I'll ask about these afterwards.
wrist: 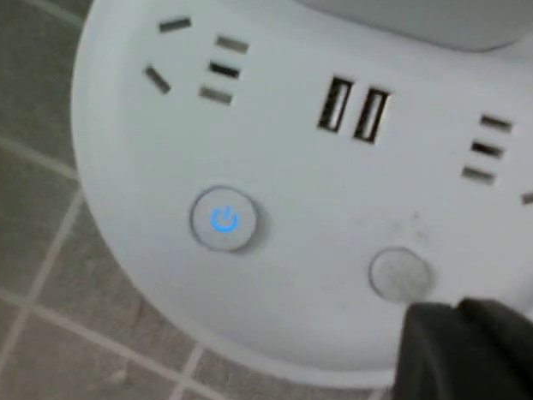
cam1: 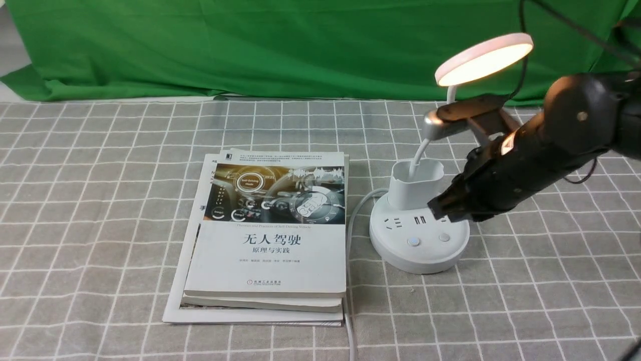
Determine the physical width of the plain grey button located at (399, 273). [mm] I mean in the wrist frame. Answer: 15 mm
